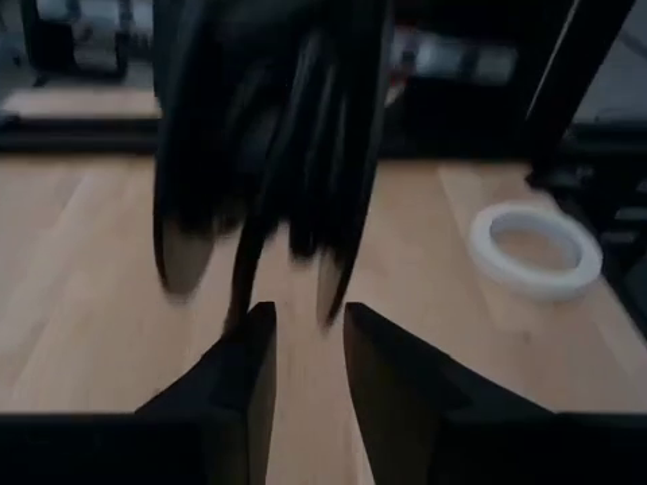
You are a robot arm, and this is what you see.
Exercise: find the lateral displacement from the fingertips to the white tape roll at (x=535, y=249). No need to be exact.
right 10 inches
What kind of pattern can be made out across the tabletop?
Wood planks in varying tones
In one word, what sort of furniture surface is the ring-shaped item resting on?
Table
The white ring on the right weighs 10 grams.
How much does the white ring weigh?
The white ring weighs 10 grams.
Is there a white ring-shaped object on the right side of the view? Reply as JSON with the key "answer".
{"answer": "yes"}
